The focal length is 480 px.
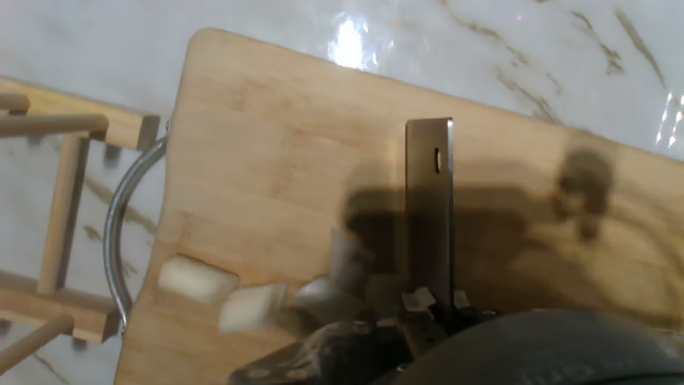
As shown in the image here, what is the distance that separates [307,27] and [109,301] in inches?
7.67

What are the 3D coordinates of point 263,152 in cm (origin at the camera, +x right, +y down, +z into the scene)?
(-4.5, -2.3, 25.6)

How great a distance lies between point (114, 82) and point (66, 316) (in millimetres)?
132

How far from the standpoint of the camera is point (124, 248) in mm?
284

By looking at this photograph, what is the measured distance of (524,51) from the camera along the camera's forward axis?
26.6 cm

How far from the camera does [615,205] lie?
25.8 cm

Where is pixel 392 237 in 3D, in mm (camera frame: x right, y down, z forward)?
(24, 23, 263)

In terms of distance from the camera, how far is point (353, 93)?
9.84 inches

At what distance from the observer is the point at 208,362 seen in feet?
0.90

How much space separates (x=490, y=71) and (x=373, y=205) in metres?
0.10

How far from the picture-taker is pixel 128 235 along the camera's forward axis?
282 millimetres

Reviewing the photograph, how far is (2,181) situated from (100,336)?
0.349 ft

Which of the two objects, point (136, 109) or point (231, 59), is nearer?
point (231, 59)

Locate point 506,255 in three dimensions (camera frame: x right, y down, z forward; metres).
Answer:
(0.085, 0.032, 0.263)

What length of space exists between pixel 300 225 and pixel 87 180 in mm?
126

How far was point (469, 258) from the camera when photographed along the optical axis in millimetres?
264

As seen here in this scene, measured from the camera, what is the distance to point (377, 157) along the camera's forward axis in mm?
256

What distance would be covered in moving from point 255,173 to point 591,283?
19.2 cm

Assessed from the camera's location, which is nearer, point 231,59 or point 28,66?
point 231,59

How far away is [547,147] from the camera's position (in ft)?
0.83
